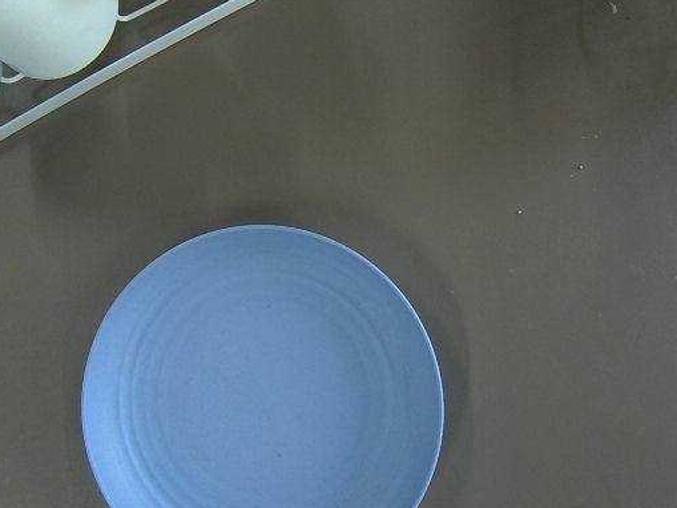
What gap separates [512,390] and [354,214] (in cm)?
15.3

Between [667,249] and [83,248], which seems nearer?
[667,249]

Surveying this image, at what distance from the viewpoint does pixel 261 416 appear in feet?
1.339

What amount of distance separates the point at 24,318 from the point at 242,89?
21.5cm

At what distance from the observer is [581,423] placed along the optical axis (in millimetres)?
395

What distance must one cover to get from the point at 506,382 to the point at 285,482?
157mm

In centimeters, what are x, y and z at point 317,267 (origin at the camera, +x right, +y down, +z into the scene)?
(-1.4, 0.9, 39.8)

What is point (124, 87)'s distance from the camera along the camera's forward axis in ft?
1.383

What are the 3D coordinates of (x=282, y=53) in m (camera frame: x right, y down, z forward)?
(-0.037, -0.134, 0.413)

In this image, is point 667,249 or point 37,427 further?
point 37,427

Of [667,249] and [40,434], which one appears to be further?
[40,434]

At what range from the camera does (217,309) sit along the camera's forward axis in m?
0.409

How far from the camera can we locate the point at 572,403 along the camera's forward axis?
0.396m

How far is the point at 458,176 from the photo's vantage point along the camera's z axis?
15.87 inches

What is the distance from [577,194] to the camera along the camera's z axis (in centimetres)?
39.7

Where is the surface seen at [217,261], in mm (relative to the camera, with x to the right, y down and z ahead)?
(-78, 5, 401)

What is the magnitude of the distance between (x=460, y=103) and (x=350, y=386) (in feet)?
0.652

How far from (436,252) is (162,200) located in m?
0.187

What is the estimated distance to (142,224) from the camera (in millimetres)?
419

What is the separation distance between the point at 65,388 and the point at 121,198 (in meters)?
0.134

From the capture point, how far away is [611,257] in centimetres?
39.5
